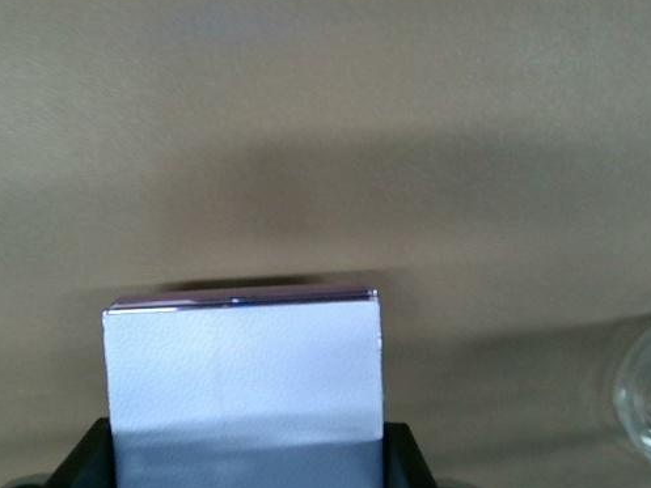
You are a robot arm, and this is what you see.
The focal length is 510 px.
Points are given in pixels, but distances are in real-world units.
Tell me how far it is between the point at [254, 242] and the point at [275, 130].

3.6 cm.

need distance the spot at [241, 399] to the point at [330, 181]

7.3 cm.

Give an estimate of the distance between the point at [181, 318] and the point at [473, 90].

11.2 cm.

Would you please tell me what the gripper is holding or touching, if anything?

The gripper appears to be holding a pale, box-like object with a textured face between its black fingers.

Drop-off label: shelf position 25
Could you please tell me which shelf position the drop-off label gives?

Shelf position 25

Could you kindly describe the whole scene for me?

A pale bluish-white, box-like object with a shiny edge sits between two black gripper fingers at the bottom of the view. Behind it is a plain tan surface with soft shadows. Part of a clear, rounded object shows at the right edge.

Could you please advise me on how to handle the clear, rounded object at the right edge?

Gently, as it may be breakable.

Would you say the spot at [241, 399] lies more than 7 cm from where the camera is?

Yes.

